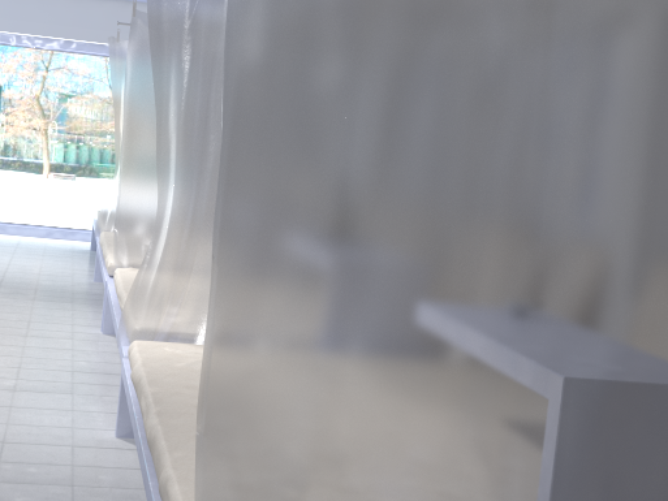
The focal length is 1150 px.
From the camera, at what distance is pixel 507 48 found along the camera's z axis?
2.35m

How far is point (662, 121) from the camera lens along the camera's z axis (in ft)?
7.97

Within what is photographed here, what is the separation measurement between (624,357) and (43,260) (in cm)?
781

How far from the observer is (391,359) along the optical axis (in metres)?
2.34

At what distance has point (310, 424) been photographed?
7.67 ft

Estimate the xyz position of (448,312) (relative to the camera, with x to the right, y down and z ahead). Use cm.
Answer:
(23, 13, 237)

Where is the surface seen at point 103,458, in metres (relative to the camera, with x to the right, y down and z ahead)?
(-0.83, 0.74, 4.13)

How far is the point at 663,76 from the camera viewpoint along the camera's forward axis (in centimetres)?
241

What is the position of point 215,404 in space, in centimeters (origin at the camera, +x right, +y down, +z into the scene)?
(-24, 30, 229)

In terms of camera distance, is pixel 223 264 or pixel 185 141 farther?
pixel 185 141

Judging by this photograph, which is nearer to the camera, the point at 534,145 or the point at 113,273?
the point at 534,145

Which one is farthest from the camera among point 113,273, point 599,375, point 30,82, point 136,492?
point 30,82

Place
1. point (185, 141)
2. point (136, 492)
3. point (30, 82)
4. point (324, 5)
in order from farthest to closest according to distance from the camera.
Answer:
point (30, 82)
point (185, 141)
point (136, 492)
point (324, 5)

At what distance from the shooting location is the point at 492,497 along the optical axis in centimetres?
244

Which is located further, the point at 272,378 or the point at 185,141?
the point at 185,141

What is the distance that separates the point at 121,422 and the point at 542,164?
2514 millimetres

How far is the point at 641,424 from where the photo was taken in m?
2.51

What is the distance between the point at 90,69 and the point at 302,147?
11239 mm

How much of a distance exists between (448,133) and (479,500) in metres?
0.77

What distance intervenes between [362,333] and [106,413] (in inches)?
106

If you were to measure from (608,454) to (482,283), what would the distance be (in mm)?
463

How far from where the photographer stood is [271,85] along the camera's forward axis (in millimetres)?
2236

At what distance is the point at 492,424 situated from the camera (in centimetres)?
244
